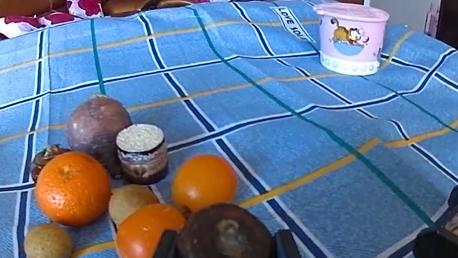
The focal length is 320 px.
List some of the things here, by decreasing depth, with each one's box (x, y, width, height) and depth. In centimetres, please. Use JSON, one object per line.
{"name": "pink floral pillow", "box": [38, 10, 42, 17], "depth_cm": 212.6}
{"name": "pink plastic bucket", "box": [315, 3, 74, 73], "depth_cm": 35.6}
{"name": "small round jar", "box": [116, 124, 53, 61], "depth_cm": 19.4}
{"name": "orange fruit", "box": [172, 154, 66, 58], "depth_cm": 17.4}
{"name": "orange fruit", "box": [35, 151, 76, 76], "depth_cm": 16.2}

